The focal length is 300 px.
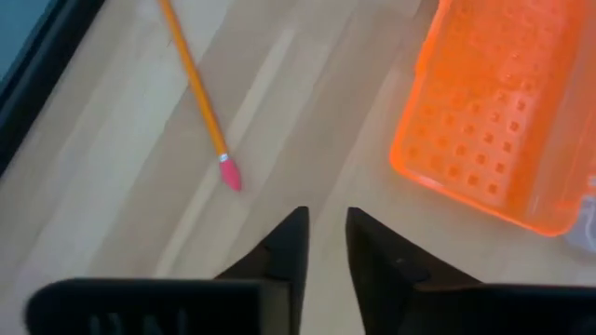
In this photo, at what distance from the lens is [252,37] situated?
24.8 centimetres

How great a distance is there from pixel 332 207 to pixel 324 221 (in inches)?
0.49

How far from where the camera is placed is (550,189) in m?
0.23

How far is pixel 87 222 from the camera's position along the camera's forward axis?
9.15 inches

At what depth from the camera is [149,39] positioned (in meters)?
0.25

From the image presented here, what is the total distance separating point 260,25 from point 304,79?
0.196 feet

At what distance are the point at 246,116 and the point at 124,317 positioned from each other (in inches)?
8.44

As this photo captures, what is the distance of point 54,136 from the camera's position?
9.45 inches

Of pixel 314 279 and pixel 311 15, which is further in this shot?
pixel 311 15

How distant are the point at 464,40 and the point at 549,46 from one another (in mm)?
69

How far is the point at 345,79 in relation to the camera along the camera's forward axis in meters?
0.24

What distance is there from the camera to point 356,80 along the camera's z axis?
24.2 centimetres

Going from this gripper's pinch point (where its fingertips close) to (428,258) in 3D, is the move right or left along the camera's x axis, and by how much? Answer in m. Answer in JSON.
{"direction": "right", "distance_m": 0.018}

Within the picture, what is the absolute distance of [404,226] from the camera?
22.8 cm

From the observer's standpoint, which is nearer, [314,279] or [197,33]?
[314,279]

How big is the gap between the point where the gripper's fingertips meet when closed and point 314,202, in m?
0.12

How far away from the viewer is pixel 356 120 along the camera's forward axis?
239 mm

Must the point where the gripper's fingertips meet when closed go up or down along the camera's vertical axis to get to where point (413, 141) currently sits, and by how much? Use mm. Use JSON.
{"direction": "up", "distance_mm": 41}

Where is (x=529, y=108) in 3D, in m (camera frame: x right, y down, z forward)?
(0.181, -0.049, 0.236)

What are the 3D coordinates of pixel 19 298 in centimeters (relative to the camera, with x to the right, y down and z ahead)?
(-21.3, 9.7, 22.6)

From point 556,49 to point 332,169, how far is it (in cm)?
20.6

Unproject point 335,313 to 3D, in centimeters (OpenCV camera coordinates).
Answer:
(2.6, 10.6, 22.2)

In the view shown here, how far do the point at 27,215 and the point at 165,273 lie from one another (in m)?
0.12

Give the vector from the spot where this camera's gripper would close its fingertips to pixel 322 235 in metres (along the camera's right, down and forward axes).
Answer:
(0.007, 0.030, 0.119)
